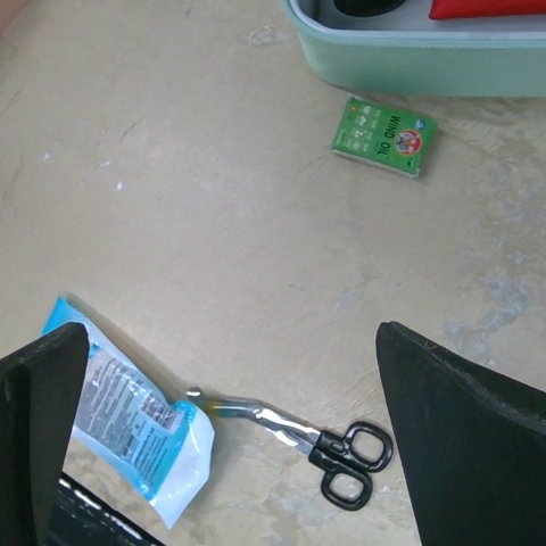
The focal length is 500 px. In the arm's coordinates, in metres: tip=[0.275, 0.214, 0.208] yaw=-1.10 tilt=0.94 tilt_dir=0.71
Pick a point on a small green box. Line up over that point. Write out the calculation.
Small green box: at (385, 135)
Where the gripper would land: (323, 304)
Offset right in the picture ≈ 0.041 m
Offset up in the picture ≈ 0.105 m
Picture right, in the arm's axes = (cos(yaw), sin(yaw)) = (cos(-1.10), sin(-1.10)) = (0.454, -0.891)
Picture up, in the arm's axes = (-sin(yaw), cos(yaw)) = (0.891, 0.454)
Move = offset right × picture right + offset up × picture up = 0.041 × (0.454, -0.891) + 0.105 × (0.891, 0.454) = (0.112, 0.011) m
New position = tip + move = (0.275, 0.214) + (0.112, 0.011) = (0.387, 0.225) m
Distance to move = √(0.112² + 0.011²) = 0.113 m
Lined up to begin with (within 0.02 m)? 0.113 ≥ 0.02, so no
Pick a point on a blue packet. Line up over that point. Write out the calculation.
Blue packet: at (132, 415)
Where the gripper would land: (323, 304)
Offset right in the picture ≈ -0.135 m
Offset up in the picture ≈ -0.082 m
Picture right, in the arm's axes = (cos(yaw), sin(yaw)) = (cos(-1.10), sin(-1.10)) = (0.454, -0.891)
Picture up, in the arm's axes = (-sin(yaw), cos(yaw)) = (0.891, 0.454)
Move = offset right × picture right + offset up × picture up = -0.135 × (0.454, -0.891) + (-0.082) × (0.891, 0.454) = (-0.134, 0.083) m
New position = tip + move = (0.275, 0.214) + (-0.134, 0.083) = (0.141, 0.297) m
Distance to move = √((-0.134)² + 0.083²) = 0.158 m
Lined up to begin with (within 0.02 m)? 0.158 ≥ 0.02, so no
